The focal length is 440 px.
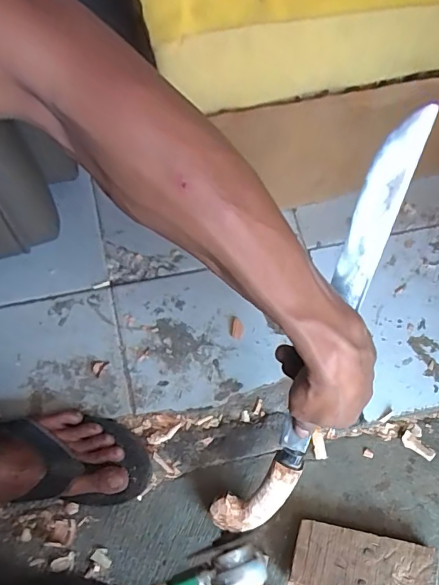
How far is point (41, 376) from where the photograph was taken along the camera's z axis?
0.65m

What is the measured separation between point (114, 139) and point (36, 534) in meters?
0.47

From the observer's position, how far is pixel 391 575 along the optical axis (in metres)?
0.41

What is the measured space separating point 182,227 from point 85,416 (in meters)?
0.38

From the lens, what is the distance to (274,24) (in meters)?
0.57

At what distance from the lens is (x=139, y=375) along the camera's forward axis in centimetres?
63.0

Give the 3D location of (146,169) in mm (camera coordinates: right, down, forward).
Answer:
(-37, -60, 310)

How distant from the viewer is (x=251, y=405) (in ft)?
1.95

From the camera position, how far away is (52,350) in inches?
26.25

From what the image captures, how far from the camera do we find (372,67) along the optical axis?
2.024 feet

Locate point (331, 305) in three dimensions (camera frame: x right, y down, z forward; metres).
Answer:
(0.081, 0.014, 0.322)

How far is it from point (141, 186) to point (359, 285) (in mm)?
190

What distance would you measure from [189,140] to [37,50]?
0.08 meters

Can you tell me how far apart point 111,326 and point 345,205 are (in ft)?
1.31

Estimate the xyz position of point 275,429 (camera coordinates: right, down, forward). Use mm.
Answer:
(74, 187, 572)

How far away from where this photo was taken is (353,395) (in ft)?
1.09

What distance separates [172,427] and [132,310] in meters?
0.18

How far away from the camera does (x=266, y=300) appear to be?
0.32 m
